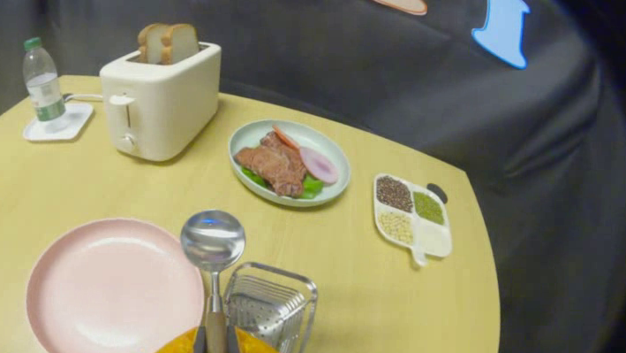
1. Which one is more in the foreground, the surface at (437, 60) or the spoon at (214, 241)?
the spoon at (214, 241)
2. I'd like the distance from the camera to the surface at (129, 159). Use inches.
16 in
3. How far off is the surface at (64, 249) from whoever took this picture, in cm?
24 cm
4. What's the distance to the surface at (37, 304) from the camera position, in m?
0.17 m
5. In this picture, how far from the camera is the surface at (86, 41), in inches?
23 in
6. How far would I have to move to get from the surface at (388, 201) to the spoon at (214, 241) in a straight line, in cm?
35 cm
